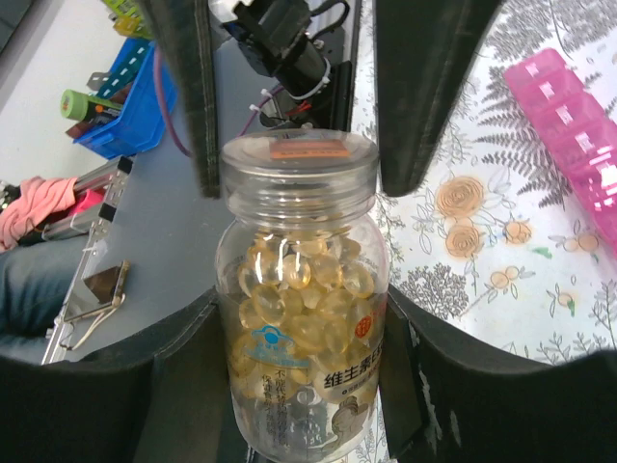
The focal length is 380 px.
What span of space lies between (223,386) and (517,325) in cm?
22.1

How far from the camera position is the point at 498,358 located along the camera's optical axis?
0.071m

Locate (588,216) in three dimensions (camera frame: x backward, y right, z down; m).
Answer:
(-0.258, 0.193, -0.013)

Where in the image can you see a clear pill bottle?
(301, 289)

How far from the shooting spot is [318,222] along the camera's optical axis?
0.282 feet

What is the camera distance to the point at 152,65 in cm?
71.9

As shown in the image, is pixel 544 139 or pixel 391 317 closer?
pixel 391 317

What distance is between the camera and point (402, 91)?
9.1 centimetres

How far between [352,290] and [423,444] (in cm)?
3.6

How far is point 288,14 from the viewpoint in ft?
1.286

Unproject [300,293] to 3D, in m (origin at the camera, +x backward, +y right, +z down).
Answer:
(-0.091, -0.002, 0.014)

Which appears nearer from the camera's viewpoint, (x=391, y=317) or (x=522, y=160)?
(x=391, y=317)

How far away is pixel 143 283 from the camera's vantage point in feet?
1.837

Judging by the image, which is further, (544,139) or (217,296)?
(544,139)

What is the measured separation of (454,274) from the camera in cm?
29.6

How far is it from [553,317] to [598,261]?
4.6cm

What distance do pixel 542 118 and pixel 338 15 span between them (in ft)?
1.183

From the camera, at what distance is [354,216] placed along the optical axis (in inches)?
3.58
